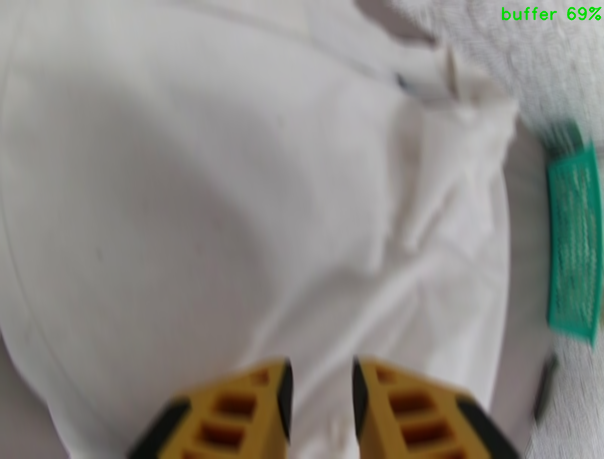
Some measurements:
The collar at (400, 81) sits 17.3 cm from the camera.
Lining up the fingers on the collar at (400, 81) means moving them 5.2 cm to the right and 8.1 cm up.
